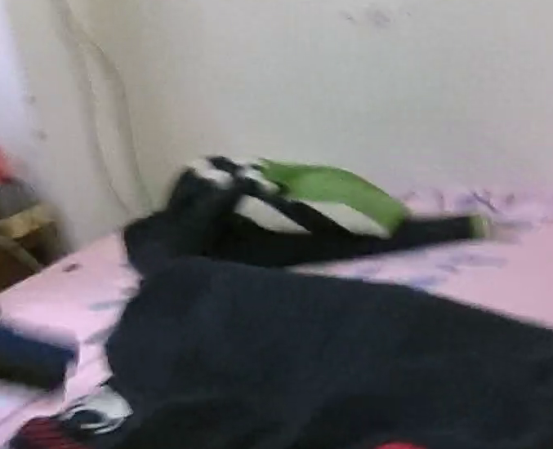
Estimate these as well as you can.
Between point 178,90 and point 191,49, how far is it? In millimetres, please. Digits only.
74
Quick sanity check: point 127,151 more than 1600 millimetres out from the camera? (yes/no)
no
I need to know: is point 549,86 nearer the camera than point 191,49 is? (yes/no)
yes
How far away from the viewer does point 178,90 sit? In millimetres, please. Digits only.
903
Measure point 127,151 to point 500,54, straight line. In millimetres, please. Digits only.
661
